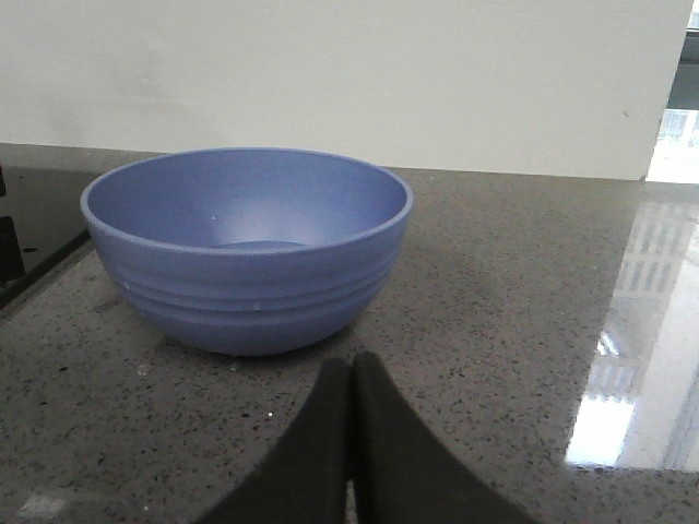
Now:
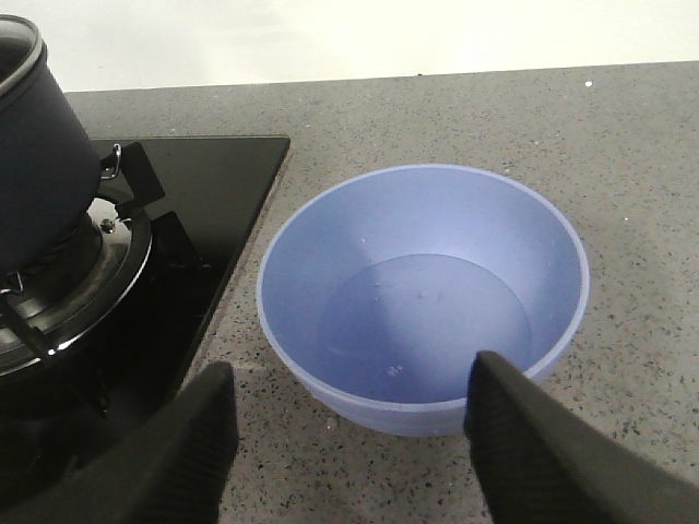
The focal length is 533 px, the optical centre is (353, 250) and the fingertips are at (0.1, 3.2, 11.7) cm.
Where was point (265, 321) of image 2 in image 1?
[93, 216]
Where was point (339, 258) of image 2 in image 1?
[184, 227]
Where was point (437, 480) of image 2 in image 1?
[255, 411]
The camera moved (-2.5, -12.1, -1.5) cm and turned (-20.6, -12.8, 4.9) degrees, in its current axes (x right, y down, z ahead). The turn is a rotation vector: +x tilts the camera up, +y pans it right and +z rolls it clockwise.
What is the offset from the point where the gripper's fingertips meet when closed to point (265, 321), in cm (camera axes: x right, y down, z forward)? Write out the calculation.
In image 1: (93, 216)
Lens distortion: small
Corrected for the turn = (93, 216) rotated by (20.6, 12.8, -4.9) degrees = (204, 39)
Shift in y = 39 - 321 = -282 px
Pixels from centre = 39 - 250 = -211 px
Depth = (focal length * move down - pixels from centre * move ahead) / shift = (533 * (-12.1) - (-211) * (-1.5)) / (-282) = (-6449.3 - 316.5) / (-282) = -6765.8 / (-282) = 24.0 cm
Right of the camera = (x - centre x) * depth / focal length = (265 - 353) * 24.0 / 533 = -4.0 cm
Down from the camera = (y - centre y) * depth / focal length = (321 - 250) * 24.0 / 533 = 3.2 cm
Offset = (right, down, depth) - fingertips = (-4.0, 3.2, 24.0) - (0.1, 3.2, 11.7) = (-4.1, 0.0, 12.3) cm
If I closed now, would that point be between the fingertips? no
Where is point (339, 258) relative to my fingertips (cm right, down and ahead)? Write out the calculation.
In image 1: (184, 227)
Lens distortion: small
Corrected for the turn = (184, 227) rotated by (20.6, 12.8, -4.9) degrees = (291, 39)
Shift in y = 39 - 258 = -219 px
Pixels from centre = 39 - 250 = -211 px
Depth = (focal length * move down - pixels from centre * move ahead) / shift = (533 * (-12.1) - (-211) * (-1.5)) / (-219) = (-6449.3 - 316.5) / (-219) = -6765.8 / (-219) = 30.9 cm
Right of the camera = (x - centre x) * depth / focal length = (339 - 353) * 30.9 / 533 = -0.8 cm
Down from the camera = (y - centre y) * depth / focal length = (258 - 250) * 30.9 / 533 = 0.5 cm
Offset = (right, down, depth) - fingertips = (-0.8, 0.5, 30.9) - (0.1, 3.2, 11.7) = (-0.9, -2.7, 19.2) cm
If I closed now, would that point be between the fingertips? no
